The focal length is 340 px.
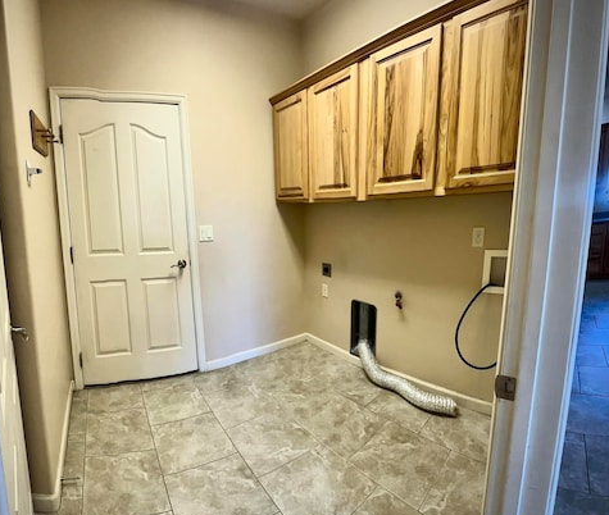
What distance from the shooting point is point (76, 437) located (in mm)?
1852

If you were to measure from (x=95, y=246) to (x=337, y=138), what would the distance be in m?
1.94

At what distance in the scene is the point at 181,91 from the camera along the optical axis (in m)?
2.57

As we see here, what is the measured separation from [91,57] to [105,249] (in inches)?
52.7

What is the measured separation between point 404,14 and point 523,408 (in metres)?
2.48

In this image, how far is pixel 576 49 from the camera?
0.74m

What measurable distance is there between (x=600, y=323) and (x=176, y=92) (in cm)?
366

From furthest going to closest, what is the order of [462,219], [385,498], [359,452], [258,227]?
[258,227]
[462,219]
[359,452]
[385,498]

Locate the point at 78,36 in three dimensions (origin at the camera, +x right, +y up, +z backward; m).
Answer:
(-1.55, 1.50, -2.21)

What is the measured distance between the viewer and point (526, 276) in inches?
31.5

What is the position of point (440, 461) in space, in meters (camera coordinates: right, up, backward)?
(0.70, -1.09, -1.85)

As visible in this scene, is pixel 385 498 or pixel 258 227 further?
pixel 258 227

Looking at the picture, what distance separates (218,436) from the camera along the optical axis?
197 centimetres

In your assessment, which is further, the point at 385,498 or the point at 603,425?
the point at 603,425

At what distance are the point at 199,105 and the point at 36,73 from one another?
3.59ft

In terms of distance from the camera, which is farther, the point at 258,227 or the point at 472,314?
the point at 258,227

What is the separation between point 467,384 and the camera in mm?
2322

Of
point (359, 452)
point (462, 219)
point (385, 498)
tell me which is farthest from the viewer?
point (462, 219)

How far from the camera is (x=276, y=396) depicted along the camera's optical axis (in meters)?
2.44

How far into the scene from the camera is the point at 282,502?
4.98 feet

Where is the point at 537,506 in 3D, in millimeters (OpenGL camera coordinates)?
(535, -586, -837)

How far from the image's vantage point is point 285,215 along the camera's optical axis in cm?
321

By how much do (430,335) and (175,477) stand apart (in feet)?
6.04
